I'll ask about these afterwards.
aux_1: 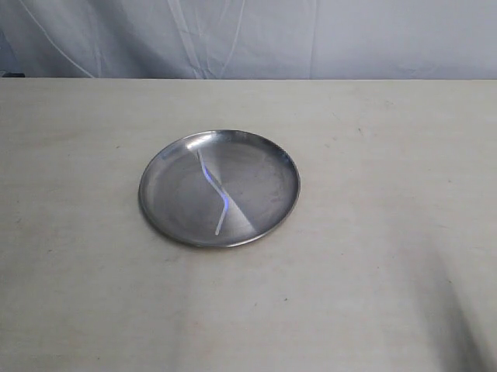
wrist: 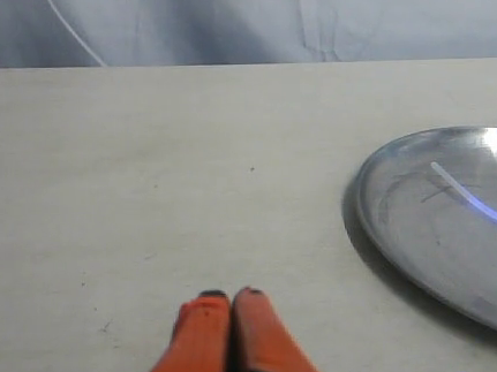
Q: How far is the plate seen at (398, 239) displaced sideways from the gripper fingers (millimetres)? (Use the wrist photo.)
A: 120 right
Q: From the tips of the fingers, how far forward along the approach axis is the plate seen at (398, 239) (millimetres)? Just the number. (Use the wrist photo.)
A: 256
